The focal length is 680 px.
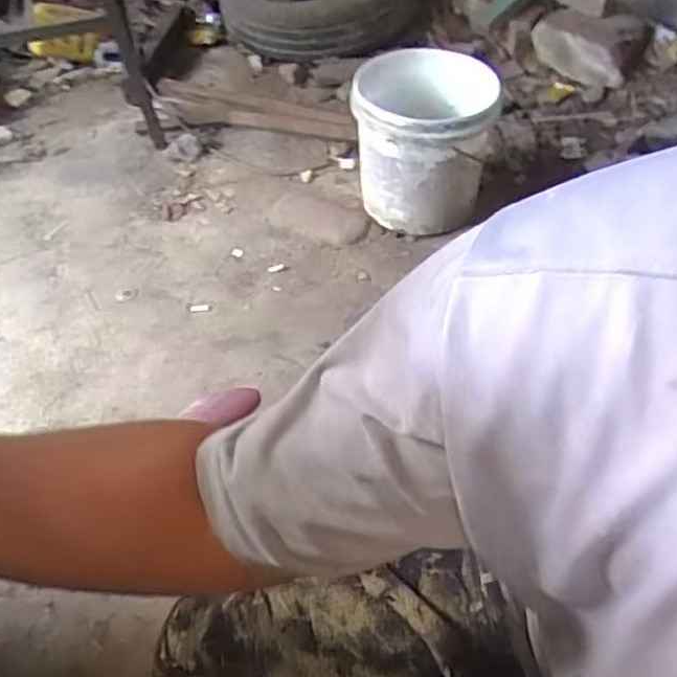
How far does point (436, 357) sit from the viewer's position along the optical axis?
0.27m

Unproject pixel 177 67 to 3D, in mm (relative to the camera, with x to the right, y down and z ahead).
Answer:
(-411, -692, 1727)

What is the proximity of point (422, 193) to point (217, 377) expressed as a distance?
0.49 meters

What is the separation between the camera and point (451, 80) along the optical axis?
1.23 metres

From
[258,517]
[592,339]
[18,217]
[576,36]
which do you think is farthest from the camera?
[576,36]

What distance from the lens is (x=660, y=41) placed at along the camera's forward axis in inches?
57.46

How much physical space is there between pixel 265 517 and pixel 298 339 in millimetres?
792

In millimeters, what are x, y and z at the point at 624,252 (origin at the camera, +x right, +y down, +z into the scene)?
(97, -29, 228)

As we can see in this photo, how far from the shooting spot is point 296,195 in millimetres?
1384

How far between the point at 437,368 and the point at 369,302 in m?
0.94

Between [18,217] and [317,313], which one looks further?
[18,217]

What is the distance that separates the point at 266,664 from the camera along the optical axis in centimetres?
57.7

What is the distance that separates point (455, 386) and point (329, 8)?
4.877 feet

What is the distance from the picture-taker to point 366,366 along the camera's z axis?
1.071 feet

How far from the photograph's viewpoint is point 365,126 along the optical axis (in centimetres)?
114.5

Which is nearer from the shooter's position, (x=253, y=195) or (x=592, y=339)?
(x=592, y=339)

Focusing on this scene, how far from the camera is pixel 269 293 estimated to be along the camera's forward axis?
3.943 feet

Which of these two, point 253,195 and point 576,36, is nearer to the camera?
point 253,195

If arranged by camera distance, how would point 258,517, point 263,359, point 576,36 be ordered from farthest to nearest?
point 576,36, point 263,359, point 258,517

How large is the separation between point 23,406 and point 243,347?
0.36 metres

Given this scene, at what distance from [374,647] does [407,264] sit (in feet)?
2.66

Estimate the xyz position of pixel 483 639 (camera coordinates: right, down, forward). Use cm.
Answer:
(11.5, 23.7, 53.2)

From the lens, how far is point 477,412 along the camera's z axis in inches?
10.39
